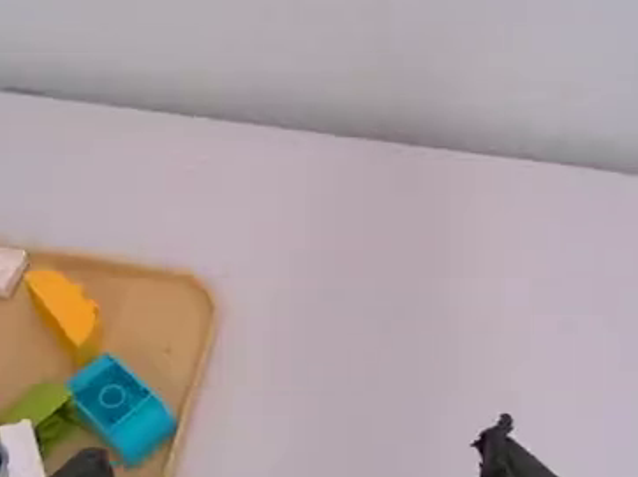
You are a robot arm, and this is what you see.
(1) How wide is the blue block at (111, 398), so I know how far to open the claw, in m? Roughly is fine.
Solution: 0.03 m
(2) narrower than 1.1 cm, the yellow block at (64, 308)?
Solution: No
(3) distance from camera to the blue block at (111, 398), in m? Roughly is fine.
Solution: 0.36 m
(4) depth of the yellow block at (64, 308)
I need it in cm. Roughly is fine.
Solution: 39 cm
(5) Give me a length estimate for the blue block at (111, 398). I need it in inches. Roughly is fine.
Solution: 2 in
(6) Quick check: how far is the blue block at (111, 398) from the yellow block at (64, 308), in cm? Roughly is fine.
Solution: 6 cm
